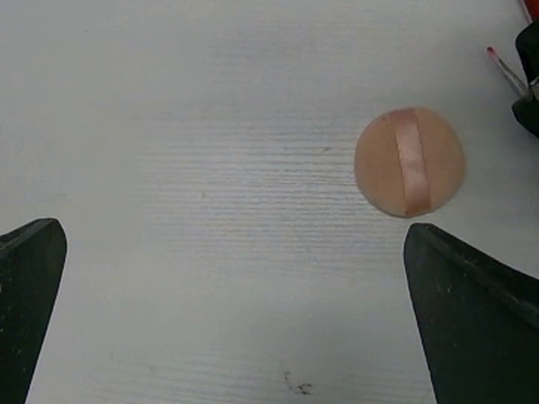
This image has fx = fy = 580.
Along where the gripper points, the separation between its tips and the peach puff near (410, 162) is 0.116 m.
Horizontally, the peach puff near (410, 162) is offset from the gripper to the right.
